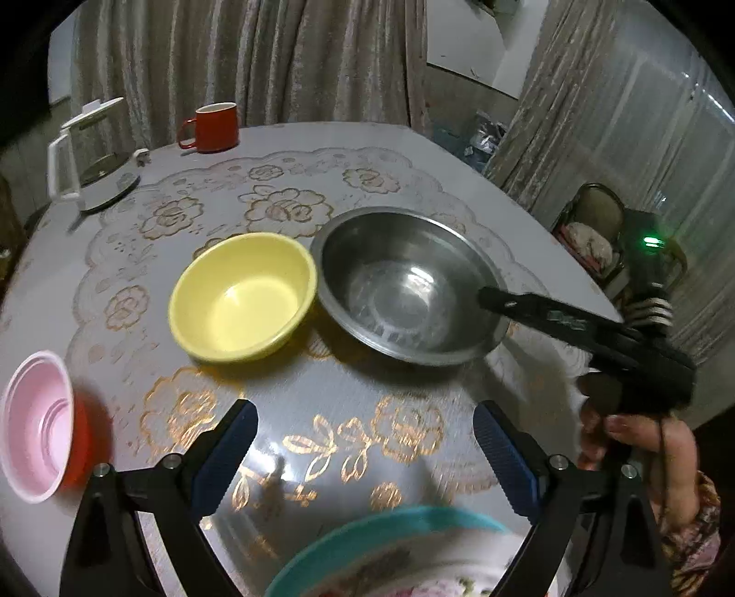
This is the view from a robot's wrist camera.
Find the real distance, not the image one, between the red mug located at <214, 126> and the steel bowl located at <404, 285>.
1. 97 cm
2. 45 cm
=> 2
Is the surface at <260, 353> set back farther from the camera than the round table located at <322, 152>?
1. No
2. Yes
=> 1
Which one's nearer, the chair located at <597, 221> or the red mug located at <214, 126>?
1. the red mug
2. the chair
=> 1
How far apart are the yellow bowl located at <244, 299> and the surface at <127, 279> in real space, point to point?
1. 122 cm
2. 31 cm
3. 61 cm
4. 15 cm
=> 4
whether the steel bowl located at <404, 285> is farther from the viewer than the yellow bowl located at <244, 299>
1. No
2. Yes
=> 2
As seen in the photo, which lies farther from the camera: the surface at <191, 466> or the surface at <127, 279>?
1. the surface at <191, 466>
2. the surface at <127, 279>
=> 2
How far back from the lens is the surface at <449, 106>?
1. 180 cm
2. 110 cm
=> 1
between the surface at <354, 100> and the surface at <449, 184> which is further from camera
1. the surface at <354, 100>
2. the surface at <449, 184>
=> 1
